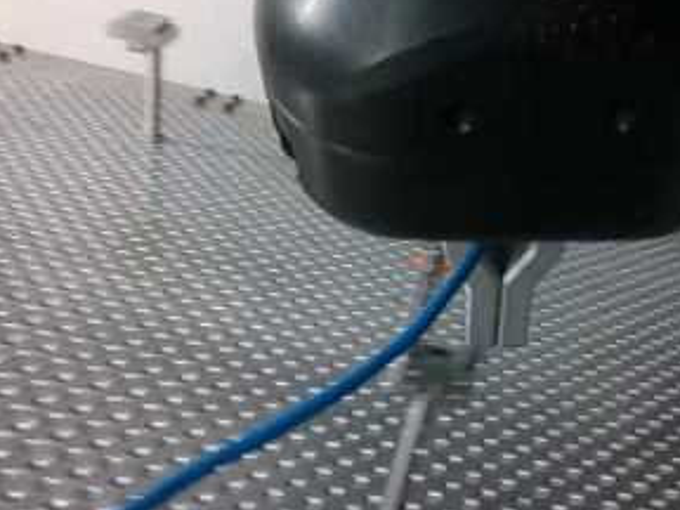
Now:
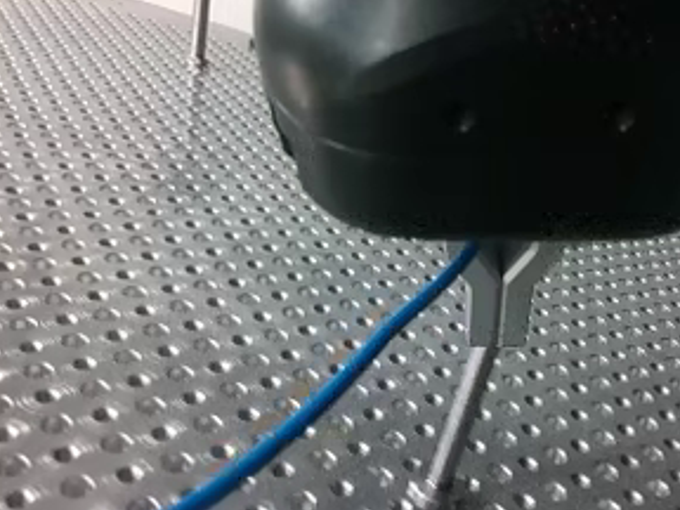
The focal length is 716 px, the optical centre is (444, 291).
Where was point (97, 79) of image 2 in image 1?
[72, 176]
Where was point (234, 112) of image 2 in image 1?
[196, 194]
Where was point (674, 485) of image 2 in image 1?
out of view
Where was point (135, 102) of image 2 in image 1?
[110, 199]
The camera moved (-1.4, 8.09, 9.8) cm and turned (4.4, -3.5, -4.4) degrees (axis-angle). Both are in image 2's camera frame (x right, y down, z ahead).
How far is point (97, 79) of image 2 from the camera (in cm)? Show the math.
Same point in image 1: (72, 176)
Lens distortion: small
Corrected for the turn = (72, 176) rotated by (-4.4, 3.5, 4.4) degrees = (137, 209)
Shift in y = 209 - 79 = 130 px
Pixels from centre = 209 - 291 = -82 px
Depth = (focal length × move down - pixels from centre × move ahead) / shift = (716 × 8.09 - (-82) × 9.8) / 130 = (5792.44 - (-803.6)) / 130 = 6596.04 / 130 = 50.7 cm
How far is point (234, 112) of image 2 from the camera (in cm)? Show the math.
Same point in image 1: (196, 194)
Lens distortion: small
Corrected for the turn = (196, 194) rotated by (-4.4, 3.5, 4.4) degrees = (252, 234)
Shift in y = 234 - 112 = 122 px
Pixels from centre = 234 - 291 = -57 px
Depth = (focal length × move down - pixels from centre × move ahead) / shift = (716 × 8.09 - (-57) × 9.8) / 122 = (5792.44 - (-558.6)) / 122 = 6351.04 / 122 = 52.1 cm
